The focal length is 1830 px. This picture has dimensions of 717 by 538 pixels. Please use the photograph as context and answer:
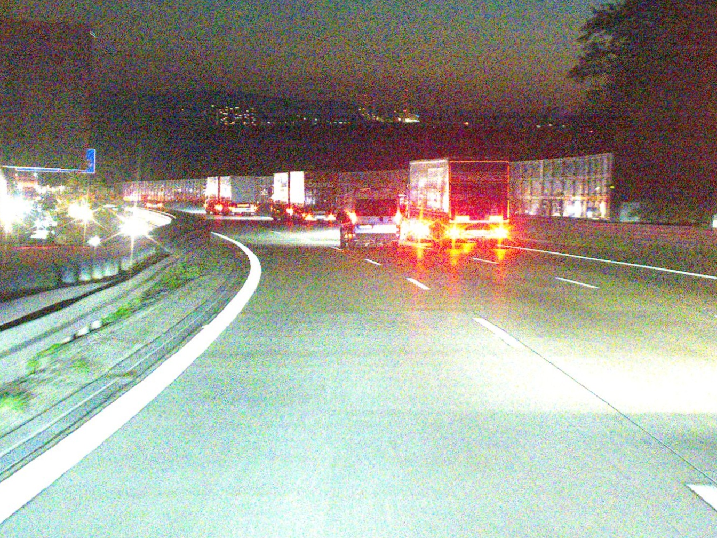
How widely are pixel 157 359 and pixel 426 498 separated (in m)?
10.7

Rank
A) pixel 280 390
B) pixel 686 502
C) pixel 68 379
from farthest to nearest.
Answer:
pixel 68 379 → pixel 280 390 → pixel 686 502

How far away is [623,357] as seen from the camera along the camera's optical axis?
66.9ft

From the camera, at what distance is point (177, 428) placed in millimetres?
13677

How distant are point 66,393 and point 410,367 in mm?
4237

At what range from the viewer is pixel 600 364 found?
1945cm

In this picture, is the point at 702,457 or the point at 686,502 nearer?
the point at 686,502

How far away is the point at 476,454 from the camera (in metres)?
12.0

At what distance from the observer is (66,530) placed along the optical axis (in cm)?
926

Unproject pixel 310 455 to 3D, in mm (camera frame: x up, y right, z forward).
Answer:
(-1214, -316, 12002)

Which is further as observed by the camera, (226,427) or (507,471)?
(226,427)

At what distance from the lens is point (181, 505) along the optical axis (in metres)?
9.99

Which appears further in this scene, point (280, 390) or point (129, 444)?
point (280, 390)

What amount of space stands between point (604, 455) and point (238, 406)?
13.7 ft

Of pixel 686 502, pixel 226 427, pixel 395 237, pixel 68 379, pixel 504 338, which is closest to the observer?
pixel 686 502

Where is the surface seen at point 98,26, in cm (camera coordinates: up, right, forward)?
(297, -322, 2262)

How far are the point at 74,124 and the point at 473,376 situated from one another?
7.22 m

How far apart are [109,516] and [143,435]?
12.0 ft

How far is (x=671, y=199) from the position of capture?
79.7 meters

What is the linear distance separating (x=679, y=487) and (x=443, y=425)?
345 centimetres

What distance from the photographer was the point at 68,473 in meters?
11.2

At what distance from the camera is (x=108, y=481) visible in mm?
10942

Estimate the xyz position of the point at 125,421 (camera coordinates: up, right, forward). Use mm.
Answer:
(-1166, -1800, 14145)
